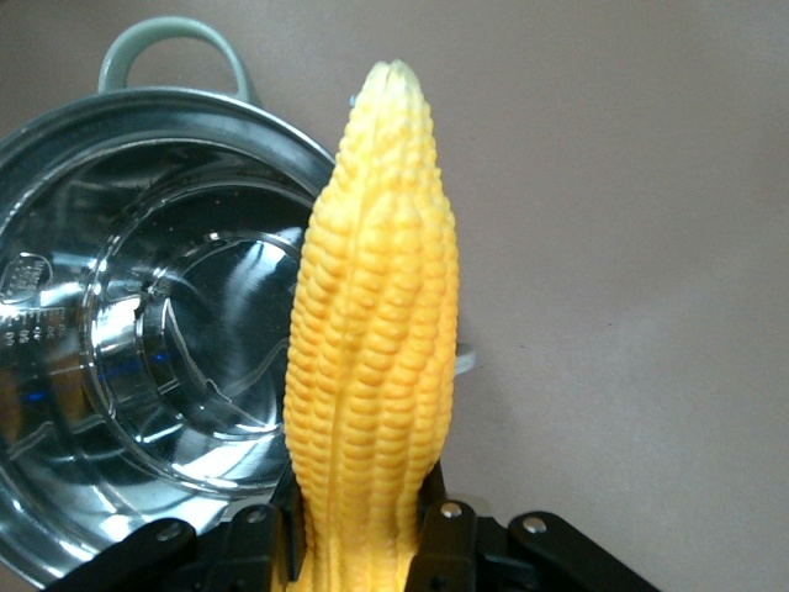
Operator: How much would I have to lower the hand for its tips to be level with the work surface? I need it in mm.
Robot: 170 millimetres
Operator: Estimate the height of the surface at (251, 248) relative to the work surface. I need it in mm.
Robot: 25 millimetres
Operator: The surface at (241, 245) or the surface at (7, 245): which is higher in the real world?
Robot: the surface at (7, 245)
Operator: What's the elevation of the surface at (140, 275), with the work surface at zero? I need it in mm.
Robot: 43 millimetres
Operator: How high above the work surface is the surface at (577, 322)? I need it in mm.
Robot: 0 millimetres
